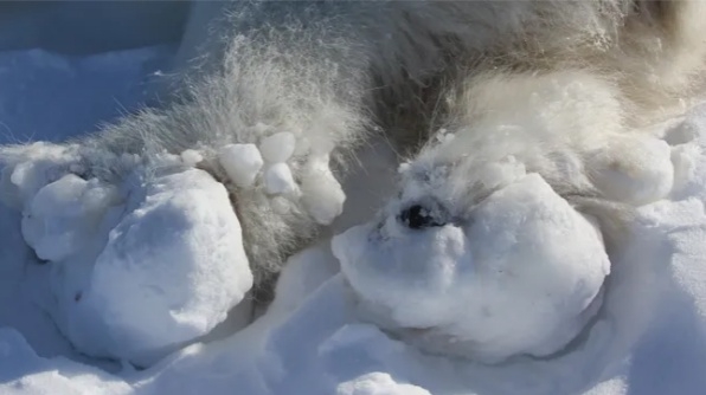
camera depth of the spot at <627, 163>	55.7cm
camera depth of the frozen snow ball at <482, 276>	52.0cm
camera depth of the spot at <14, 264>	56.5cm
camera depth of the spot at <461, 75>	58.3cm
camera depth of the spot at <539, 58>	58.5cm
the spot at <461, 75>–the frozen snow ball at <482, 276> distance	9.8cm
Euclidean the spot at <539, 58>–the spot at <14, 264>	21.6cm
